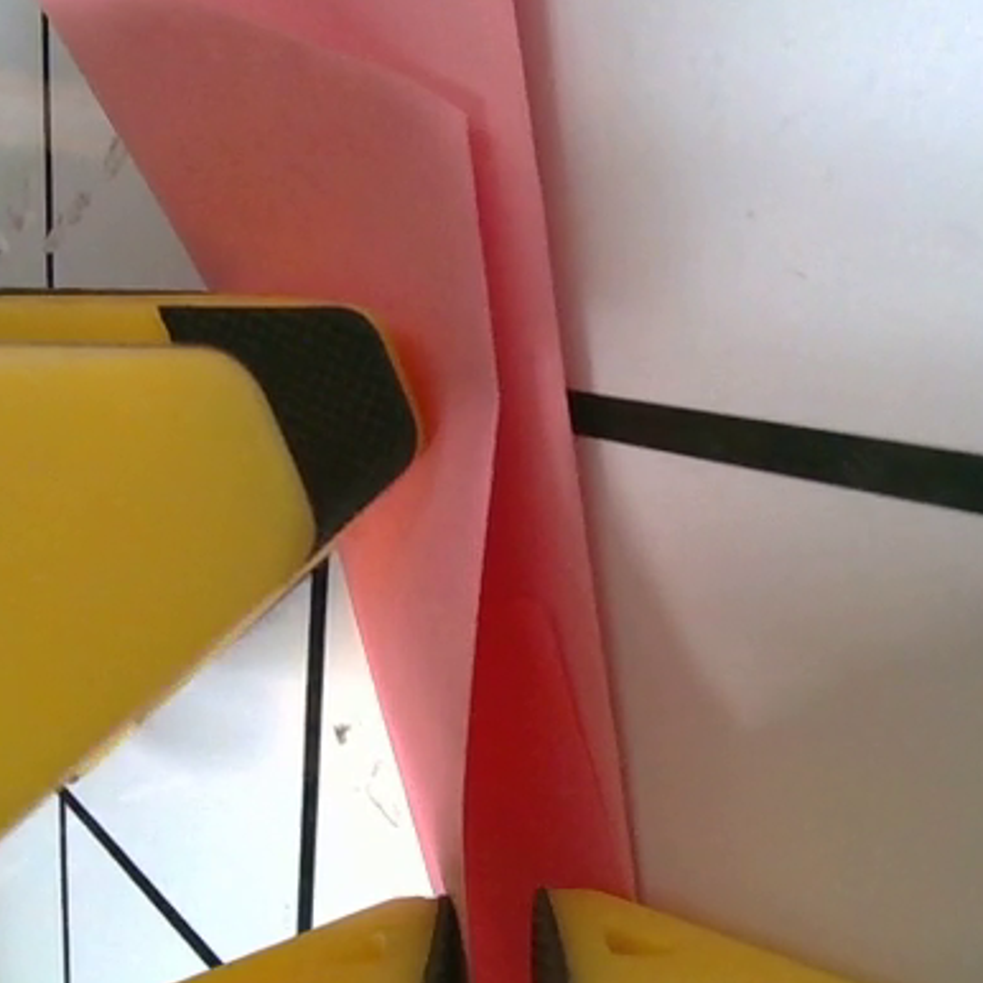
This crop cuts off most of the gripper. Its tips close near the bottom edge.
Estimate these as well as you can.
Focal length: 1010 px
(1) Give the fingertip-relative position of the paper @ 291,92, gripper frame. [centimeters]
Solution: Head 2.2 cm left, 7.1 cm up and 5.4 cm forward.
